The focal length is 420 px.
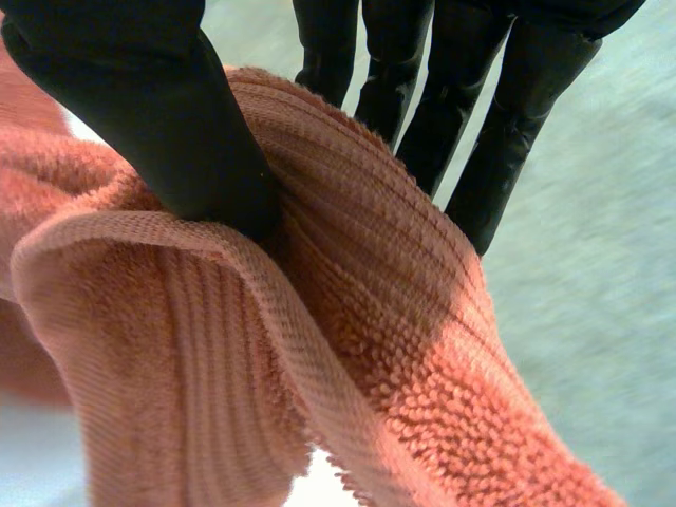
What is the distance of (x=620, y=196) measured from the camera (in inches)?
23.18

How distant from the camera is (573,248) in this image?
0.609m

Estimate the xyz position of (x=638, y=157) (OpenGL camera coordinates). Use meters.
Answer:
(0.429, 0.130, -0.581)

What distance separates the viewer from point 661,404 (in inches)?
22.63

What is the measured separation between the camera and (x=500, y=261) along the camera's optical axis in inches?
25.27

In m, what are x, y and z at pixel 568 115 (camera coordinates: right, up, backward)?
(0.347, 0.199, -0.610)

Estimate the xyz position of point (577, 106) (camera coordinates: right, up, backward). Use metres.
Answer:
(0.357, 0.212, -0.607)

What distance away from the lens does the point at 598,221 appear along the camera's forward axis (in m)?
0.598

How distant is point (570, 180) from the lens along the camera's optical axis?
0.609 metres

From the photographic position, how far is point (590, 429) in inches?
23.74

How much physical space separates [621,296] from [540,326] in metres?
0.117

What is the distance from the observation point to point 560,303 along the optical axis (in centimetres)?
61.5

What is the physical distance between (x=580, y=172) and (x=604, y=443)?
15.55 inches

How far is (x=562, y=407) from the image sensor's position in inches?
24.22

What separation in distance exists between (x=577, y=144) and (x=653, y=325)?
0.279 meters

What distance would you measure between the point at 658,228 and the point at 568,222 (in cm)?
11.2

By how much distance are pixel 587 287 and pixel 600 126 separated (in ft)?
0.770

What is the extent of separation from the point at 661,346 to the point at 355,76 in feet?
2.032
